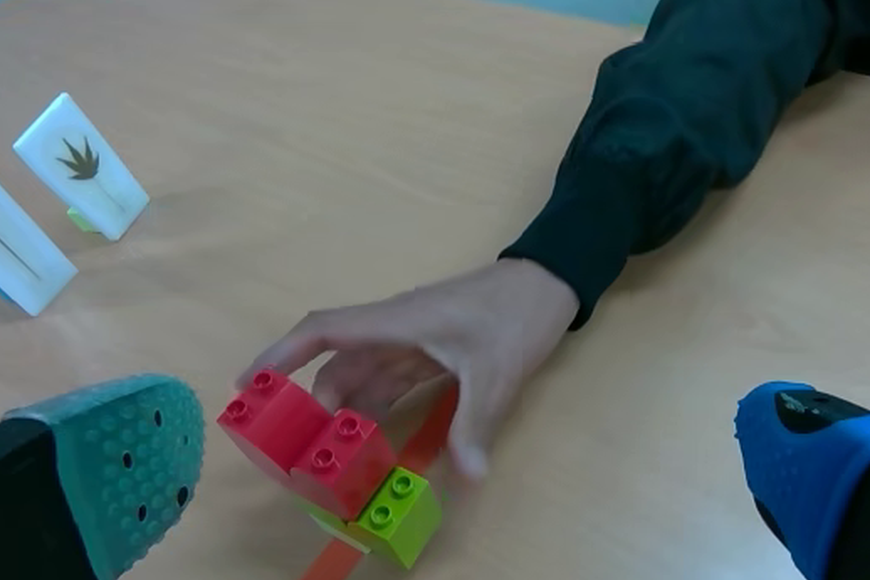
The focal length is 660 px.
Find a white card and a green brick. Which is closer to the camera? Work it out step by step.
White card: pixel (64, 150), depth: about 44.3 cm
Green brick: pixel (400, 518), depth: about 29.1 cm
Depths: 29.1 < 44.3
Closer to the camera: green brick
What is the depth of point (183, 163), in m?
0.549
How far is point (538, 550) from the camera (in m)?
0.336
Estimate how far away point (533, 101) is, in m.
0.562
